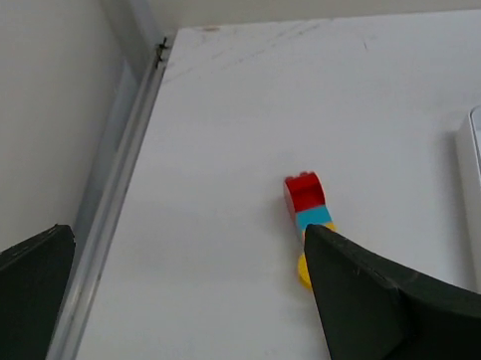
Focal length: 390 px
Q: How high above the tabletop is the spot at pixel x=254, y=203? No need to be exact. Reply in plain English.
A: It's 0 inches up.
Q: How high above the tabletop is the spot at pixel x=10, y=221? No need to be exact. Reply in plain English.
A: Its height is 3 inches.
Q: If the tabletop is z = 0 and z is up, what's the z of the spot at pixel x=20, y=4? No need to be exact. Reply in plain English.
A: It's 7 inches up.
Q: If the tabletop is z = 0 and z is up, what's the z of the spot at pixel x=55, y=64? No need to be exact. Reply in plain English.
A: It's 4 inches up.
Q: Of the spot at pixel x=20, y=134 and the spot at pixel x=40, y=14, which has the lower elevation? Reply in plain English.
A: The spot at pixel x=20, y=134 is lower.
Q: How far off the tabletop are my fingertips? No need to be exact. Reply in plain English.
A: The tips are 11 inches up.
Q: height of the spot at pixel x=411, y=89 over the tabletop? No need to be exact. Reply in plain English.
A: It's 0 inches up.
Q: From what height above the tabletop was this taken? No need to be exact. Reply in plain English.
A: The camera is at 16 inches.
